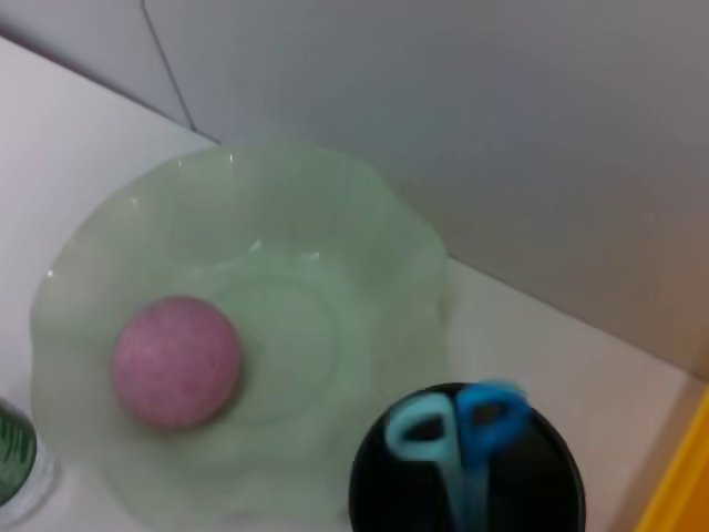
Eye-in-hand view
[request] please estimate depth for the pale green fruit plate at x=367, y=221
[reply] 0.379 m.
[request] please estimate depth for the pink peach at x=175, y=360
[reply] 0.325 m.
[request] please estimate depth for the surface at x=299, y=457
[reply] 0.348 m.
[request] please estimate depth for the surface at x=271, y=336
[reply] 0.388 m.
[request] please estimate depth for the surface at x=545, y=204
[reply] 0.323 m.
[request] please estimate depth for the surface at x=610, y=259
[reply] 0.327 m.
